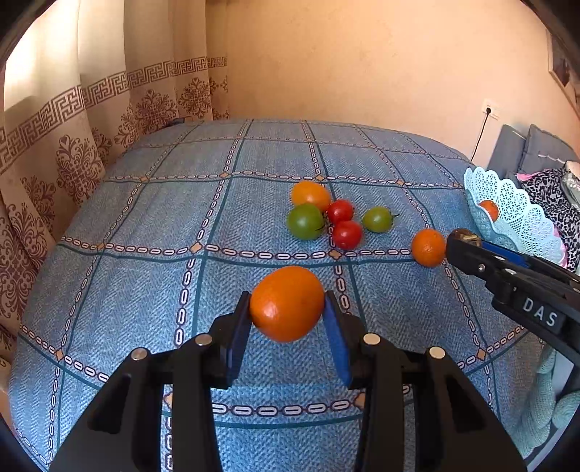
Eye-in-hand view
Prompt: Find the true width of the green tomato at [305, 222]. Measure in m. Answer in JSON.
Response: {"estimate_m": 0.03}

Prompt: The small orange at [286, 304] width, in m? Answer in JSON.
Response: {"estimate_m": 0.04}

Prompt: Please identify which of the small orange at [286, 304] and the blue checked cloth is nearest the camera. Answer in JSON.
Response: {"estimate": "small orange"}

Prompt: In this picture, how far from the camera is the green tomato at [305, 222], in m? Answer in JSON.
Response: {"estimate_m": 0.20}

